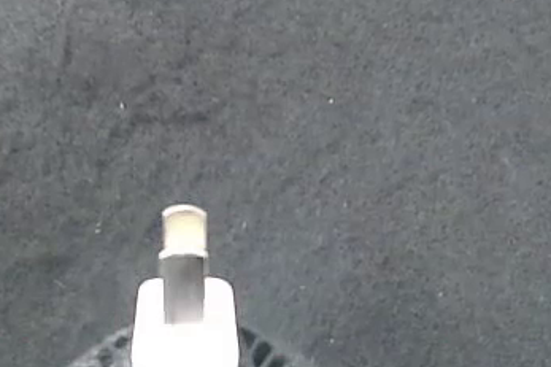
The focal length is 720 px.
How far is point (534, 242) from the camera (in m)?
0.194
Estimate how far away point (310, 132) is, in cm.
19.8
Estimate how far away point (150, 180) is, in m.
0.193
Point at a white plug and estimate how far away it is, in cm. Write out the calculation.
Pixel: (186, 348)
Opposite edges: (132, 359), (238, 359)
Size in the image = 238 - 132 = 106 px
Physical size ~ 1.7 cm
Depth = focal length * physical size / size in the image = 720 * 1.7 / 106 = 11.5 cm
